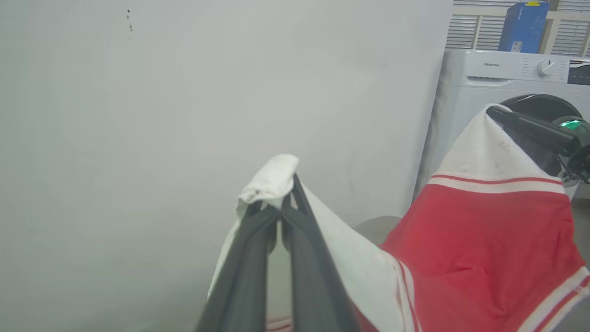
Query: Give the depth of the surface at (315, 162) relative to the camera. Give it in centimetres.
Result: 74.4 cm.
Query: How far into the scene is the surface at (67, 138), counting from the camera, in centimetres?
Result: 40.9 cm.
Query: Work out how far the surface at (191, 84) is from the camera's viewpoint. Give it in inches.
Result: 19.5 in.
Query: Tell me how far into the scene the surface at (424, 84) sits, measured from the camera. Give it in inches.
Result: 36.3 in.
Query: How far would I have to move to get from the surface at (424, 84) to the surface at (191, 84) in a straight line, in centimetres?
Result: 82.7 cm.
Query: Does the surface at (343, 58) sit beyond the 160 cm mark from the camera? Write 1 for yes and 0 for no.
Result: 0
